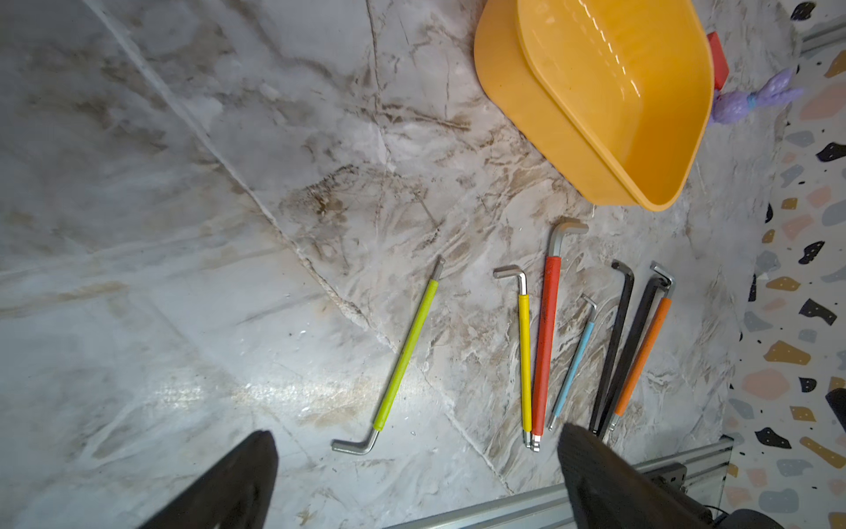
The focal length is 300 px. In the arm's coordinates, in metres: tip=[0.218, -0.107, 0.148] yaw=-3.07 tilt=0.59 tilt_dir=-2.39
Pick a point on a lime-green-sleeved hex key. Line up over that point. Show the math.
Lime-green-sleeved hex key: at (359, 448)
Spot straight below the gripper: (331, 329)
Error right in the image ≈ 0.018 m
Error up in the image ≈ -0.093 m
Image right, in the arm's axes = (cos(yaw), sin(yaw)) = (cos(-3.07), sin(-3.07)) = (-0.997, -0.072)
Image up, in the arm's axes = (-sin(yaw), cos(yaw)) = (0.072, -0.997)
Move = error right × image right + error up × image up = 0.018 × (-0.997, -0.072) + (-0.093) × (0.072, -0.997) = (-0.025, 0.091) m
Goal = tip + move = (0.218, -0.107) + (-0.025, 0.091) = (0.193, -0.016) m
Distance to move = √((-0.025)² + 0.091²) = 0.094 m
Already lined up (within 0.02 m)? 0.094 ≥ 0.02, so no
